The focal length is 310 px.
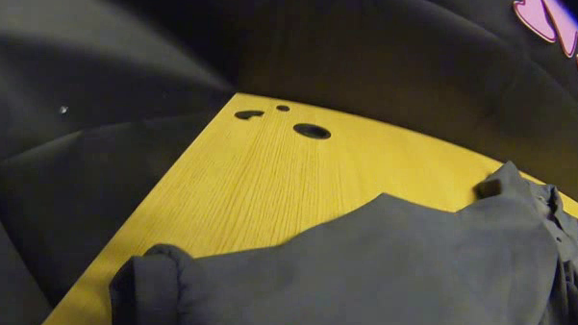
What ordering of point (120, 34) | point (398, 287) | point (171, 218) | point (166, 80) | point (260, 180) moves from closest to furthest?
point (398, 287) < point (171, 218) < point (260, 180) < point (120, 34) < point (166, 80)

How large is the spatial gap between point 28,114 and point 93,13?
0.695 feet

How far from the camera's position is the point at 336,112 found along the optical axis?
1.825ft

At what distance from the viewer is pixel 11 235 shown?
317 millimetres

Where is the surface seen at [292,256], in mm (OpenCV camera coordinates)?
(5, 72, 206)

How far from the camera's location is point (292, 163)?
1.173 ft

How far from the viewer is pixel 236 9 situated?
41.8 cm

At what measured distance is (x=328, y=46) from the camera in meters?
0.463

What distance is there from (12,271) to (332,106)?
64.1 centimetres

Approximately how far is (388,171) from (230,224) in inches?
9.39

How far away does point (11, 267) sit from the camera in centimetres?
30.2

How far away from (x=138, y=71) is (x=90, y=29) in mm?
116

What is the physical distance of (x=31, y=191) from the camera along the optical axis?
0.352 metres

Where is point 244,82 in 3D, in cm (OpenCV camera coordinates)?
(-7.1, -16.6, 54.2)

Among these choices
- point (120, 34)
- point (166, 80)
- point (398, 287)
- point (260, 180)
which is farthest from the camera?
point (166, 80)

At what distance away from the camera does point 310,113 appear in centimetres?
52.3

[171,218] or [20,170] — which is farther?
[20,170]

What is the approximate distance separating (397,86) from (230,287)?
466mm

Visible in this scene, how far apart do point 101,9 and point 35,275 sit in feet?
1.724

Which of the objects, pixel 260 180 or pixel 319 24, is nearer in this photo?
pixel 260 180

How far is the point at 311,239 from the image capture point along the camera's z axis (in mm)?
226

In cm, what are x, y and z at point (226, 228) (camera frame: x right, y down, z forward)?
(-4.9, 5.9, 23.6)

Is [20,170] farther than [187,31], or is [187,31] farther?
[187,31]
